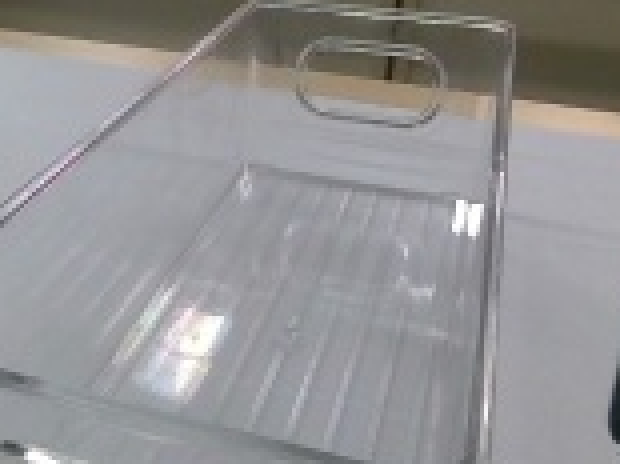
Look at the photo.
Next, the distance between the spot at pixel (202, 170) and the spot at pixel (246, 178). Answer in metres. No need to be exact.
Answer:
Roughly 0.06 m in a straight line.
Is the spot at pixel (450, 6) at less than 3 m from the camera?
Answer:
Yes.
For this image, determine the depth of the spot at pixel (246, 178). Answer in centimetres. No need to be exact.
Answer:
Close to 37 cm.
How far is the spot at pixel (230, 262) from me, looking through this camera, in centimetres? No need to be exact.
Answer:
The camera is 31 cm from the spot at pixel (230, 262).
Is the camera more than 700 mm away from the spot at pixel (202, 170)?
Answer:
No.
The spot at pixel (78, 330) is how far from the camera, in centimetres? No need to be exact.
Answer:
Estimated at 22 cm.
